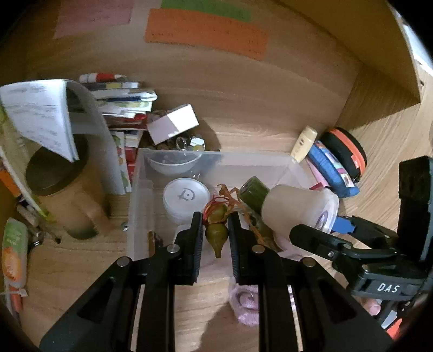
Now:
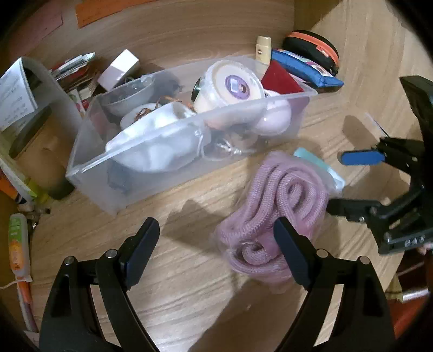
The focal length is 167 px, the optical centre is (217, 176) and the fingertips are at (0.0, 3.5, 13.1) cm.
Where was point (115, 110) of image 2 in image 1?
[159, 168]
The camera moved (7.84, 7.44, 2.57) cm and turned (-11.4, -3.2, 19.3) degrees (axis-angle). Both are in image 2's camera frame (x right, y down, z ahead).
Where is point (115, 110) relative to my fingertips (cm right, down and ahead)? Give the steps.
Same point in image 1: (159, 168)
Lens distortion: too large to triangulate
Depth by eye ≈ 20.8 cm
Right of the camera ≈ -15.7 cm
Down from the camera ≈ -10.2 cm
From the fingertips = (right, down, depth) − fingertips = (-15.7, -10.2, 20.8) − (0.0, 3.5, 13.1) = (-15.7, -13.7, 7.7) cm
Would the fingertips close on that exact spot? no
